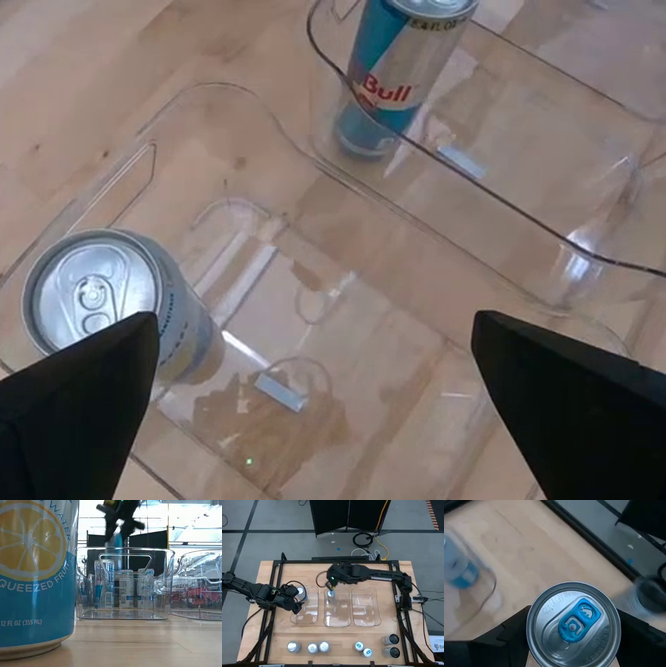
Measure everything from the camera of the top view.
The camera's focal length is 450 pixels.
(1) Along the direction of approach, how far does the silver can at (104, 302) lie ahead of the tips? Measure in m.
Solution: 0.065 m
(2) Is the silver can at (104, 302) sitting left or right of the fingertips?
Solution: Left
